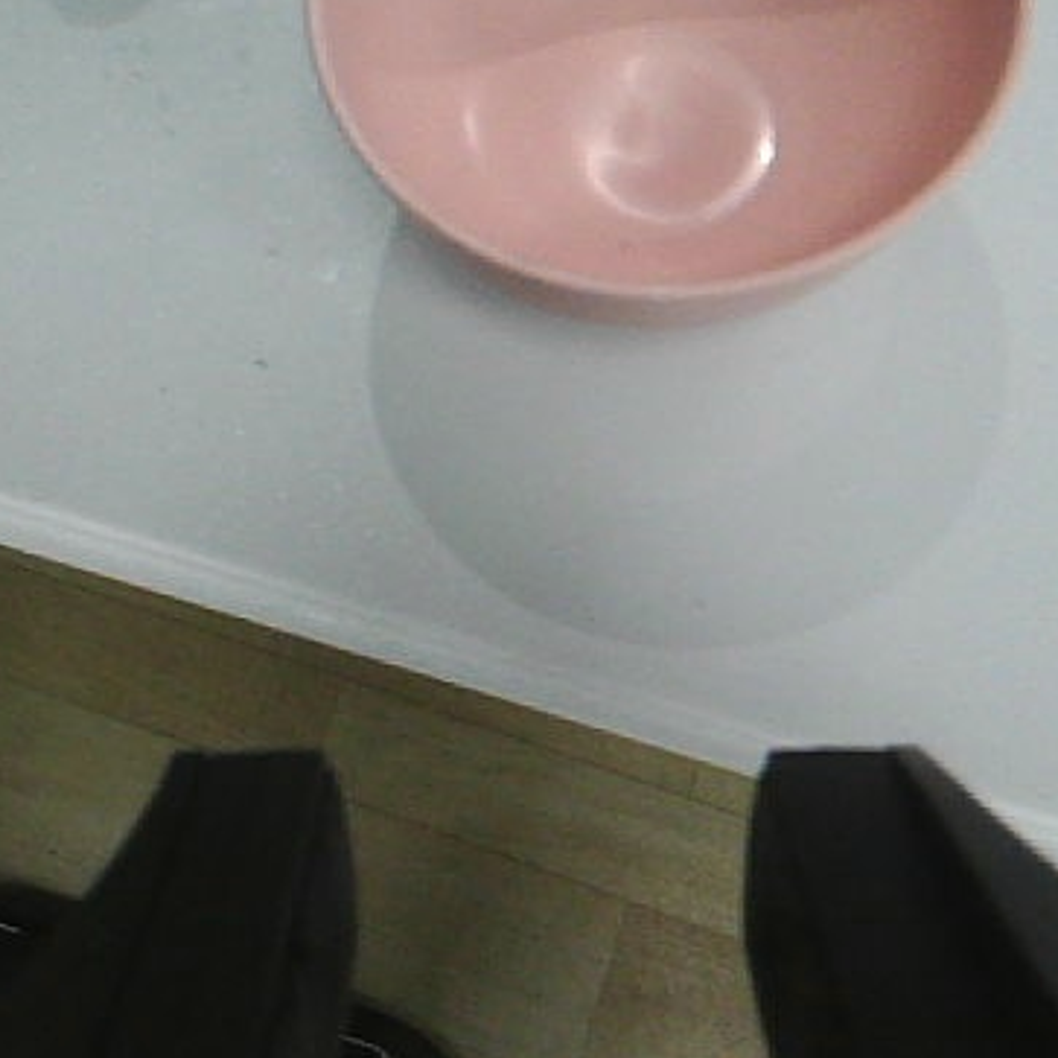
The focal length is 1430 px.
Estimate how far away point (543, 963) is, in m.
1.005
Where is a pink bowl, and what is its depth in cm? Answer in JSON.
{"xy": [663, 53], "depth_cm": 33.3}
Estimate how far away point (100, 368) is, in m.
0.311
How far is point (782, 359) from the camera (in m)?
0.307
